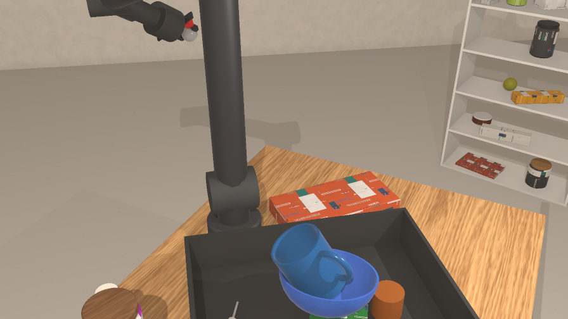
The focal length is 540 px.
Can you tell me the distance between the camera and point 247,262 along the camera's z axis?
91.7 cm

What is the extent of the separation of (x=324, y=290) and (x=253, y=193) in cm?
23.6

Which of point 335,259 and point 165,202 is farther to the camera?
point 165,202

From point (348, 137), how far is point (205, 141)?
734 mm

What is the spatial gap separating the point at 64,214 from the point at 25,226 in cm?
15.3

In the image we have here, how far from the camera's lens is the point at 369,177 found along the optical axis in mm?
1090

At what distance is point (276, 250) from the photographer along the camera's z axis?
30.58 inches

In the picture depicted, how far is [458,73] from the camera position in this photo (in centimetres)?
228.8

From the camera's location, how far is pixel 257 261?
92.0 cm

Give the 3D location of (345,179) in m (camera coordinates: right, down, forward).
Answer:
(0.125, 0.040, 1.084)

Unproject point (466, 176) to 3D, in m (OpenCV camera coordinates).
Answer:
(0.834, 0.080, 2.454)

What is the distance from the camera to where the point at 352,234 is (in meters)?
0.933

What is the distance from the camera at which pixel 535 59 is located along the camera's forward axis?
2124mm

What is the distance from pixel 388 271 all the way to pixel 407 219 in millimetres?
94

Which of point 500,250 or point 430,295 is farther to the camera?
point 500,250

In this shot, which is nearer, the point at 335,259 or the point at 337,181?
the point at 335,259

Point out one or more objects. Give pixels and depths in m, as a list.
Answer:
- box (334,199): 1.025 m
- mug (313,266): 0.731 m
- ball (189,35): 1.296 m
- cylinder (388,300): 0.787 m

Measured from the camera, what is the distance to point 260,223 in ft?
3.185
